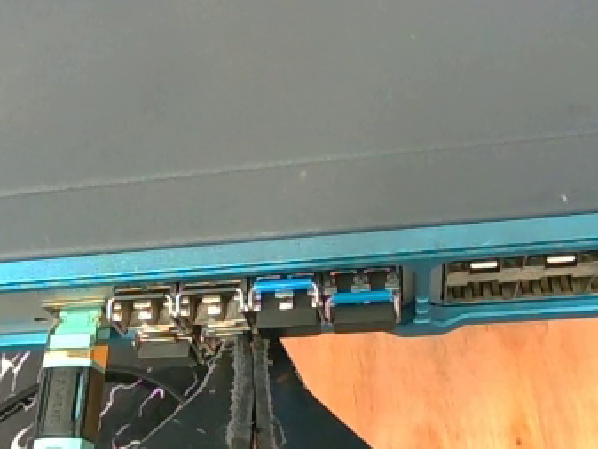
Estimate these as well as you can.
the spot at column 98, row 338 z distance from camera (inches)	6
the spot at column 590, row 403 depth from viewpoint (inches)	16
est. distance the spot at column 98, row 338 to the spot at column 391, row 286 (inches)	3
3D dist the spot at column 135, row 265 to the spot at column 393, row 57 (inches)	3
